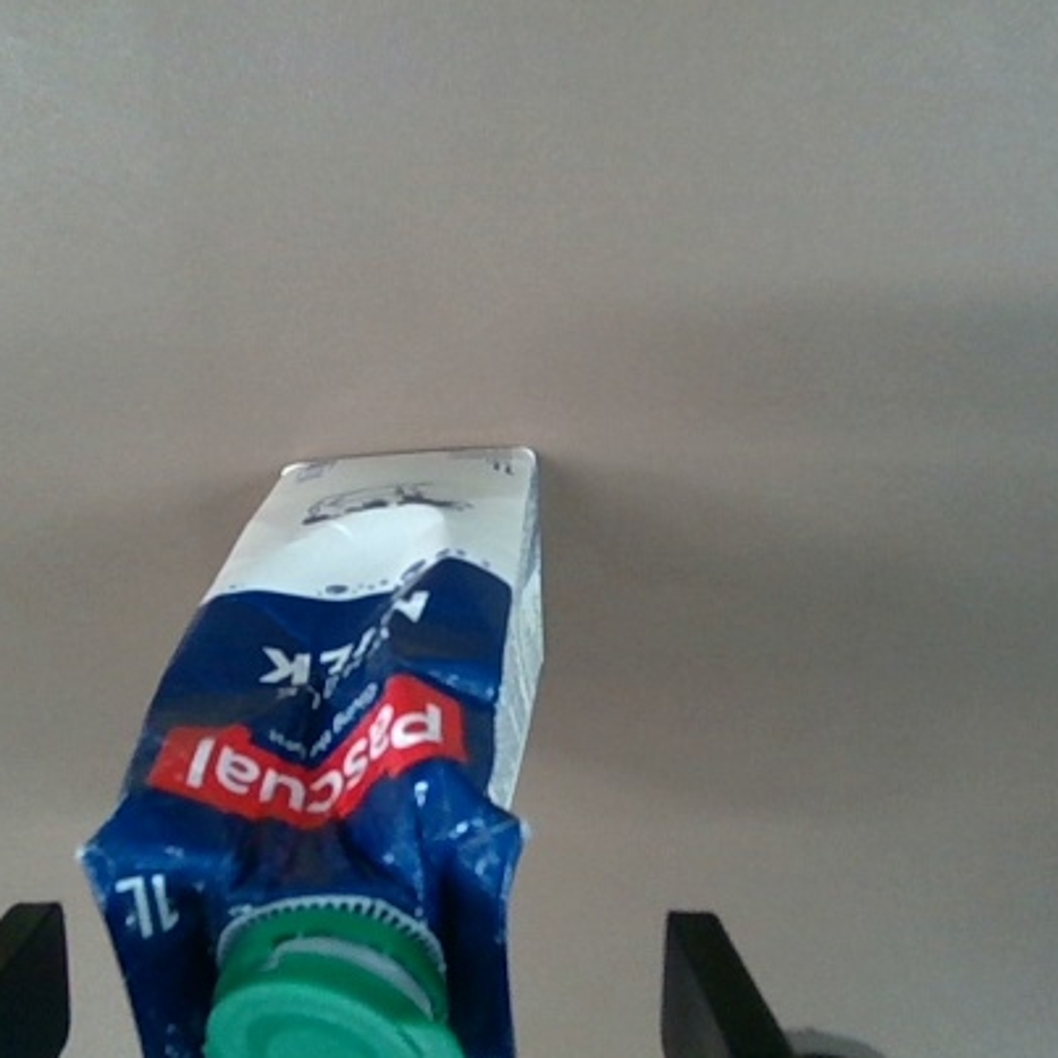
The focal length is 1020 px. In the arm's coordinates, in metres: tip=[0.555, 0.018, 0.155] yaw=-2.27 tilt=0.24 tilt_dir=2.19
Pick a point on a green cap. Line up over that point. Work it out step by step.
Green cap: pixel (334, 1040)
Spot straight below the gripper: (375, 935)
Error right in the picture ~ 0.000 m
Error up in the picture ~ 0.016 m (measured parallel to the ground, though from here the point appears below the landing spot)
Picture right, in the arm's axes = (cos(yaw), sin(yaw)) = (cos(-2.27), sin(-2.27)) = (-0.644, -0.765)
Picture up, in the arm's axes = (-sin(yaw), cos(yaw)) = (0.765, -0.644)
Move = error right * picture right + error up * picture up = 0.000 * (-0.644, -0.765) + 0.016 * (0.765, -0.644) = (0.012, -0.010) m
New position = tip + move = (0.555, 0.018) + (0.012, -0.010) = (0.567, 0.008) m
Length of the move = sqrt(0.012**2 + (-0.010)**2) = 0.016 m
Lined up already (within 0.02 m)? 0.016 < 0.02, so yes
